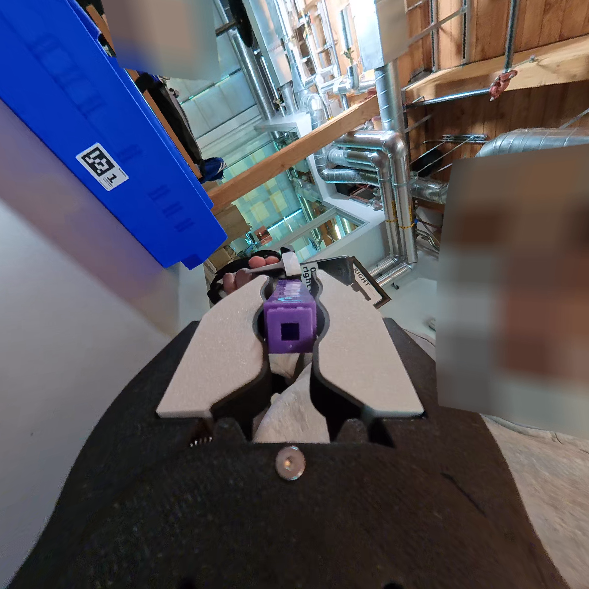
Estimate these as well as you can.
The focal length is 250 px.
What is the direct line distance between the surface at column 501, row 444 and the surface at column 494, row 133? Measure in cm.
approx 332.7 cm
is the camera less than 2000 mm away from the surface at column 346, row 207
No.
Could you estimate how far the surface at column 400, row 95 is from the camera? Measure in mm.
The surface at column 400, row 95 sits about 2373 mm away.
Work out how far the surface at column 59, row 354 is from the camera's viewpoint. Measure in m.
I'd estimate 0.142 m.
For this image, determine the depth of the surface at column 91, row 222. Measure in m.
The surface at column 91, row 222 sits about 0.251 m away.
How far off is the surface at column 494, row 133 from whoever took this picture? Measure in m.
Close to 2.471 m.
